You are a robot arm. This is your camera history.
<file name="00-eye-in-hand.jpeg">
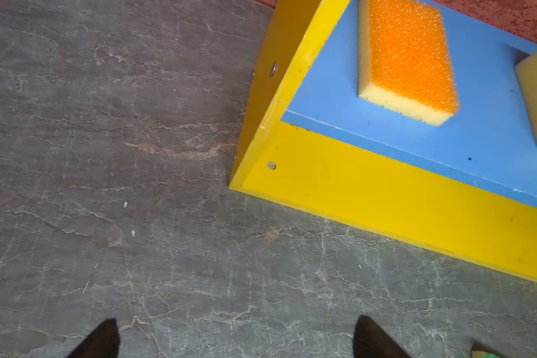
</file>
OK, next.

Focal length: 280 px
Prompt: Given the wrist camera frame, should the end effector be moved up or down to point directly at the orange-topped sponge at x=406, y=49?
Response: up

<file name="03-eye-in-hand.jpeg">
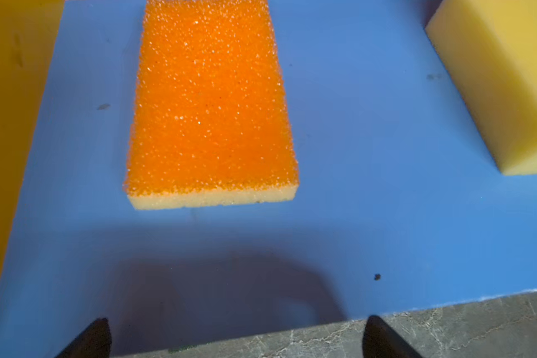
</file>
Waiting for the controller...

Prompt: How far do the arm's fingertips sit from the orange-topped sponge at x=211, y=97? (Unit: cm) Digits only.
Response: 8.9

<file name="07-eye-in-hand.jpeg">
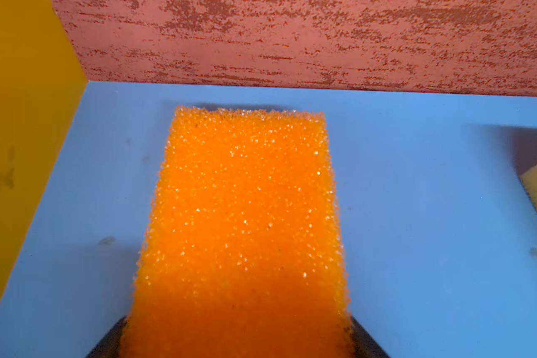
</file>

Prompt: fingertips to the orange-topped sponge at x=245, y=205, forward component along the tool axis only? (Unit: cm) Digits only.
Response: 2.5

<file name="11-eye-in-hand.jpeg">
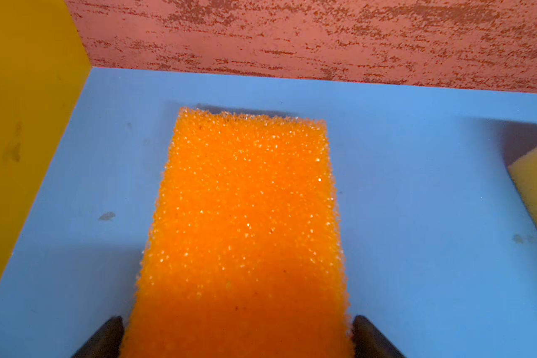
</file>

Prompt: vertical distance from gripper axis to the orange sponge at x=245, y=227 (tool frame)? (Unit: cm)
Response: up by 2.7

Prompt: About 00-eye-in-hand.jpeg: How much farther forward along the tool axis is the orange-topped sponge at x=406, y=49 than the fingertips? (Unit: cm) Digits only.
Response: 17.4

